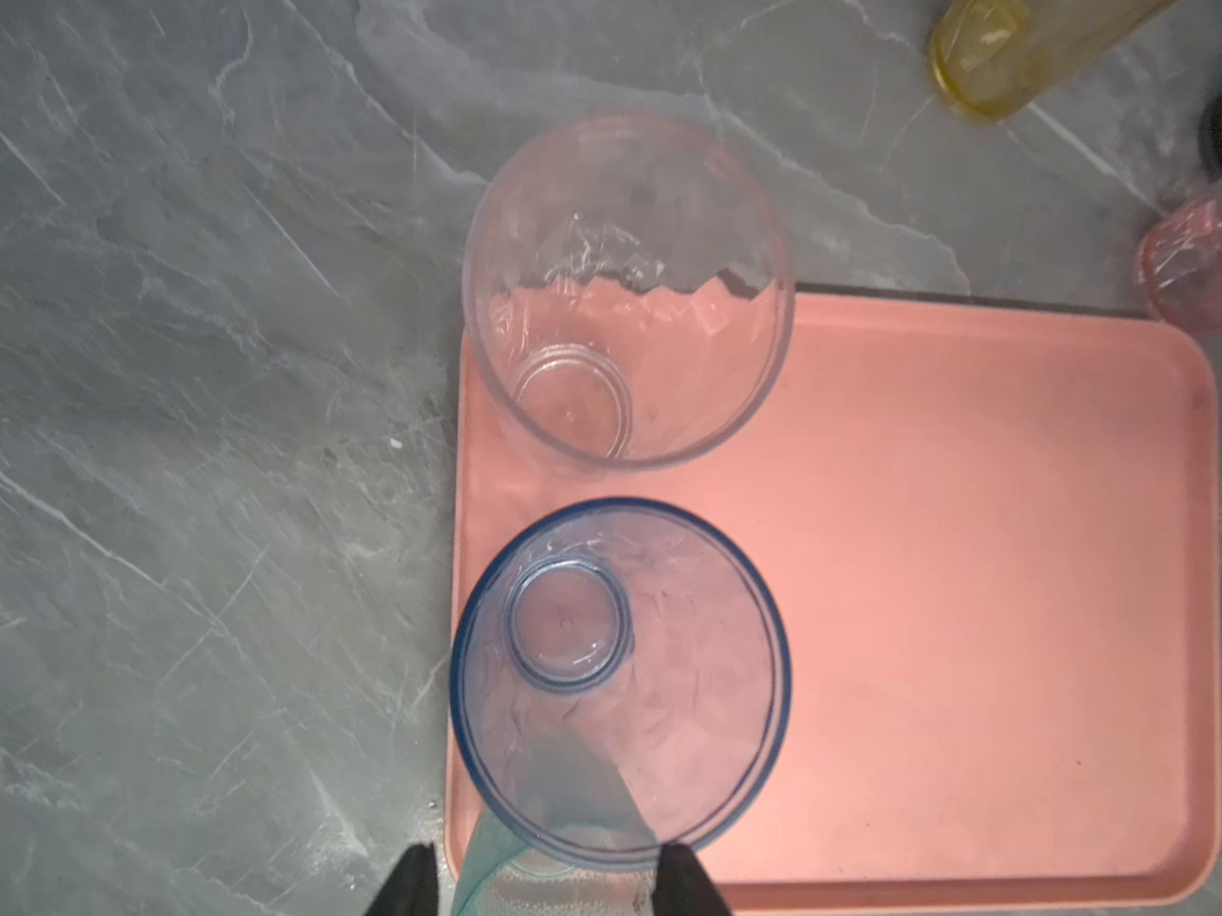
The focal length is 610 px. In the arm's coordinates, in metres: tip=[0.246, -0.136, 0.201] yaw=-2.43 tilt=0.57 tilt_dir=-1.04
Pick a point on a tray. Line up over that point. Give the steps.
Tray: pixel (990, 593)
Where the gripper would land: (537, 781)
Error right in the image ~ 0.235 m
Error up in the image ~ 0.037 m
Image right, in the arm's axes = (cos(yaw), sin(yaw)) = (cos(-2.43), sin(-2.43)) = (-0.757, -0.653)
Image up, in the arm's axes = (-sin(yaw), cos(yaw)) = (0.653, -0.757)
Move = error right * image right + error up * image up = 0.235 * (-0.757, -0.653) + 0.037 * (0.653, -0.757) = (-0.154, -0.181) m
Goal = tip + move = (0.246, -0.136) + (-0.154, -0.181) = (0.092, -0.317) m
Length of the move = sqrt((-0.154)**2 + (-0.181)**2) = 0.238 m
Lined up to begin with (within 0.02 m)? 0.238 >= 0.02, so no
